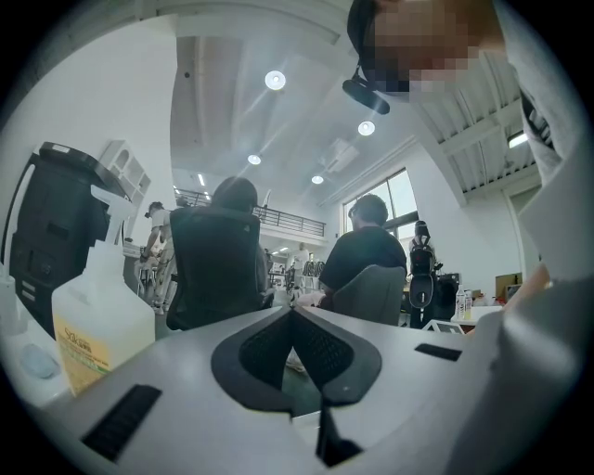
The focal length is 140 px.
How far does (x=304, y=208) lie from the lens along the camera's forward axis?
6.919m

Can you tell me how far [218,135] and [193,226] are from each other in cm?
601.0

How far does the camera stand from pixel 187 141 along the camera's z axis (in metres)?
4.165

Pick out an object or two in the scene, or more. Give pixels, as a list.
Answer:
- white plastic bottle [98, 319]

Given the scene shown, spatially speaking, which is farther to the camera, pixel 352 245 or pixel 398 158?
pixel 398 158

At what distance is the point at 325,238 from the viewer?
6961 mm

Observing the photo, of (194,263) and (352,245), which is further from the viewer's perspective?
(352,245)

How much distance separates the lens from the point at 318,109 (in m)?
3.487

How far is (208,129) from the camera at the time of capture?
399.3 centimetres

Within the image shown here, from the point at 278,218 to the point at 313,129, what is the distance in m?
3.890

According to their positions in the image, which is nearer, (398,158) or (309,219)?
(398,158)

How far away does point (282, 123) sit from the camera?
4078 mm

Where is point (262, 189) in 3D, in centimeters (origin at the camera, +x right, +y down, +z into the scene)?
(-167.0, -244.0, 670.1)

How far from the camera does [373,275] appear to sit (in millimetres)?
569

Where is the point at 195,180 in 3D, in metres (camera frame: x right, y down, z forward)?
(-4.765, -2.761, 5.553)

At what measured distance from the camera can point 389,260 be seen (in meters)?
0.632

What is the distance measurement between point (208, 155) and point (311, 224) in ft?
18.635

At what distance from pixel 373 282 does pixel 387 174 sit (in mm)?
5340
